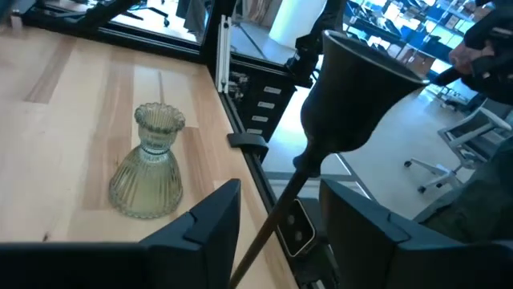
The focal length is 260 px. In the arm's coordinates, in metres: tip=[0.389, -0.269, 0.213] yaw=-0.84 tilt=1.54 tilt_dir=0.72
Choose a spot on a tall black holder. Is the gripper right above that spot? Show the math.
Tall black holder: at (364, 83)
Going straight down, the gripper lands at: (278, 200)
Gap right in the image ≈ 0.001 m
Gap up in the image ≈ -0.021 m (measured parallel to the ground, though from here the point appears above the landing spot)
Image right, in the arm's axes = (cos(yaw), sin(yaw)) = (cos(-0.84), sin(-0.84)) = (0.667, -0.745)
Image up, in the arm's axes = (-sin(yaw), cos(yaw)) = (0.745, 0.667)
Move = gap right · image right + gap up · image up = 0.001 · (0.667, -0.745) + (-0.021) · (0.745, 0.667) = (-0.015, -0.015) m
New position = tip + move = (0.389, -0.269) + (-0.015, -0.015) = (0.374, -0.284) m
Distance to move = √((-0.015)² + (-0.015)²) = 0.021 m
Lined up (within 0.02 m)? 0.021 ≥ 0.02, so no
